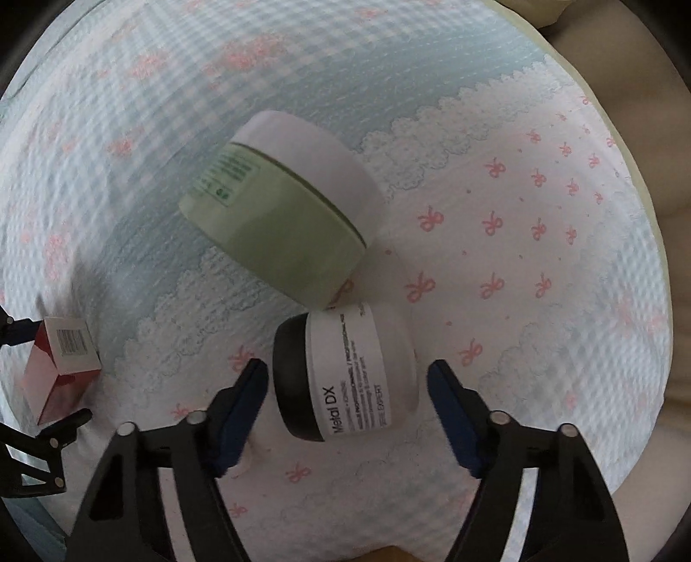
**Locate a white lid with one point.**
317,167

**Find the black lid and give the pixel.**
293,378

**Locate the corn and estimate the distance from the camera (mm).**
Can't see any corn

